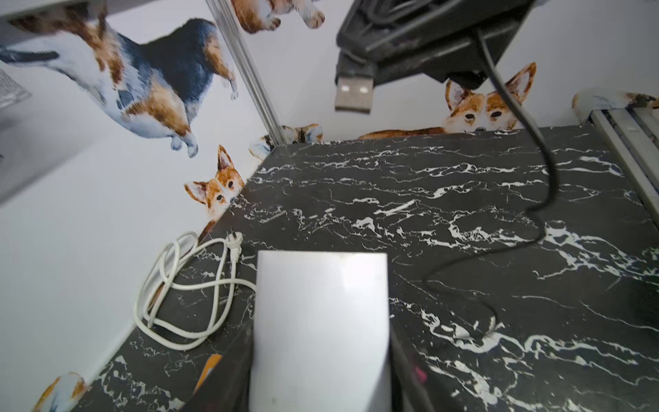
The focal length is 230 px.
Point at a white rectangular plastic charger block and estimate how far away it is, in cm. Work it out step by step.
Position in the image: (321, 306)
Opposite edges: (254, 331), (389, 331)
Span in pixels = 389 - 254 = 135 px
Physical span ≈ 4.2 cm
Depth = focal length × physical span / span in pixels = 230 × 4.2 / 135 = 7.2 cm
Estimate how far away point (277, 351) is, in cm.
7.0
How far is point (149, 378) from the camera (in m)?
0.34
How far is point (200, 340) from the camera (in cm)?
33.7
